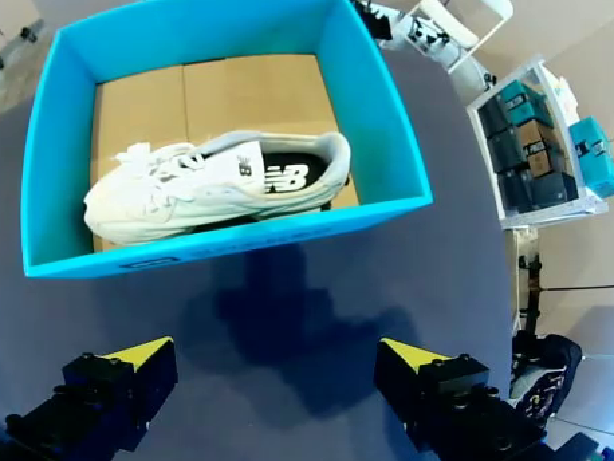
Query: Depth reading at point (160, 310), in metres?
Result: approx. 0.295 m
Query: From where this photo was taken, how far away is point (101, 255), in metres?
Result: approx. 0.167 m
Query: How far apart, point to point, are point (400, 132) and point (101, 255), in metres?
Result: approx. 0.289 m
Query: How far off is point (255, 326) from whoever took this picture, in metres?
Result: approx. 0.322 m
Query: Point (181, 125) is how far from the camera, in metres?
Result: approx. 0.330 m
Query: Measure the straight-line distance from point (141, 32) to point (221, 402). Use metres.
Result: approx. 0.488 m
Query: Tell me the distance between the camera and point (400, 132). Use metres.
Result: approx. 0.264 m
